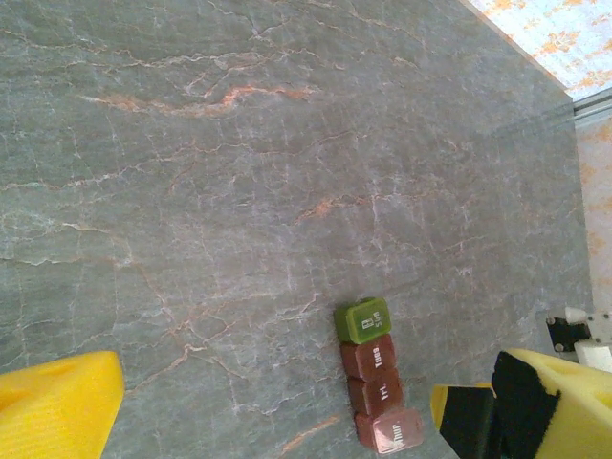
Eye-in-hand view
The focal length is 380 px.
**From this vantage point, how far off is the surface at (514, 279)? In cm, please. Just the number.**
47.9

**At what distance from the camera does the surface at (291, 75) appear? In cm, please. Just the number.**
32.1

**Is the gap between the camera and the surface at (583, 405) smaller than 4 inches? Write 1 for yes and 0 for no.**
1

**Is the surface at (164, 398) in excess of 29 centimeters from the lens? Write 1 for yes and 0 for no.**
0

